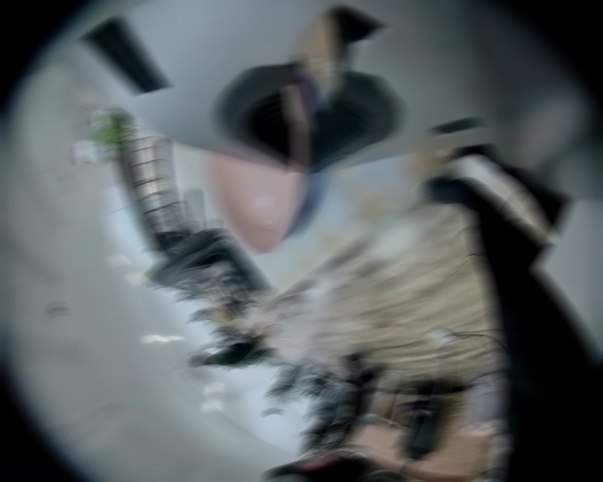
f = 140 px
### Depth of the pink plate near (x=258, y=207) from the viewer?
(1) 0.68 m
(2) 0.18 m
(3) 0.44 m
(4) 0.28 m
(2) 0.18 m

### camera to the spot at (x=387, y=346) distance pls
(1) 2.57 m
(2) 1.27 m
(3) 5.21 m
(2) 1.27 m

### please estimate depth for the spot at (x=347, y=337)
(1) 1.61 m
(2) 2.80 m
(1) 1.61 m

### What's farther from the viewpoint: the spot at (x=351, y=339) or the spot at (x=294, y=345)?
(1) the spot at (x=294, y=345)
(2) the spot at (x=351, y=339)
(1) the spot at (x=294, y=345)

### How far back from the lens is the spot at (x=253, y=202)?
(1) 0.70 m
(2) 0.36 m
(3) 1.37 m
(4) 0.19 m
(4) 0.19 m

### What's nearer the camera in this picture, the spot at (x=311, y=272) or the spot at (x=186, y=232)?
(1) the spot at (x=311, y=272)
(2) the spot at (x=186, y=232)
(1) the spot at (x=311, y=272)

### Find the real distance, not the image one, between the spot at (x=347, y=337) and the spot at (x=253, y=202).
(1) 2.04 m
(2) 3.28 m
(1) 2.04 m

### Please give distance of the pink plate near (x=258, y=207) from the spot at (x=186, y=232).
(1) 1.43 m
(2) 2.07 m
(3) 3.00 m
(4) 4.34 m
(4) 4.34 m

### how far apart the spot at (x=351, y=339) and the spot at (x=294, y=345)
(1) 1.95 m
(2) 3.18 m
(1) 1.95 m

